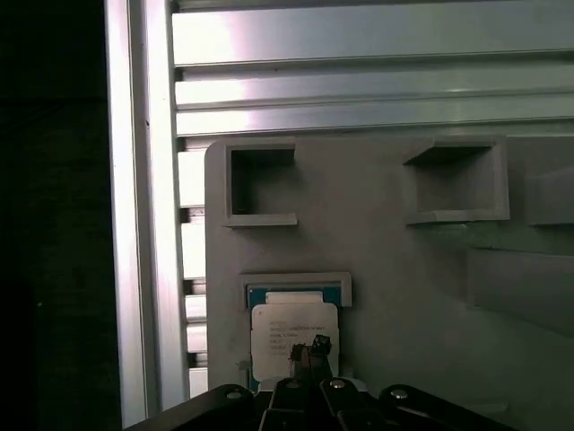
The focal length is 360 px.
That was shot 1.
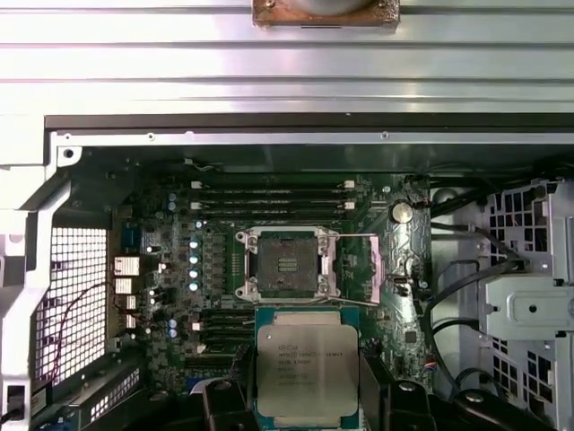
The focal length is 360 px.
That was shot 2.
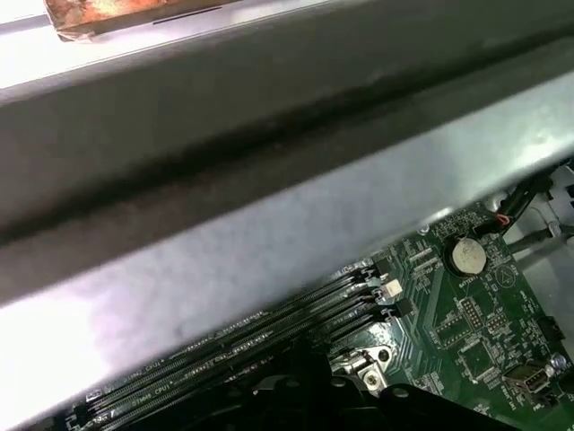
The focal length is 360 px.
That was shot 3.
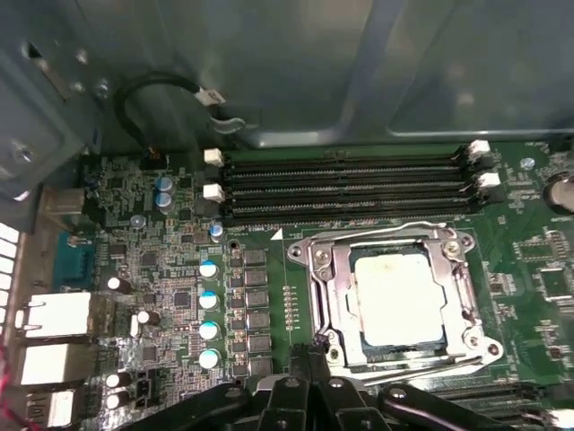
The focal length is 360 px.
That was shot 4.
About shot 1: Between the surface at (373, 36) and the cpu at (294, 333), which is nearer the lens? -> The cpu at (294, 333).
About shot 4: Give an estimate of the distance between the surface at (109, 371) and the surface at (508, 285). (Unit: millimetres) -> ~208 millimetres.
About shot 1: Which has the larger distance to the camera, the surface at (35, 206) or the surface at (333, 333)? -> The surface at (35, 206).
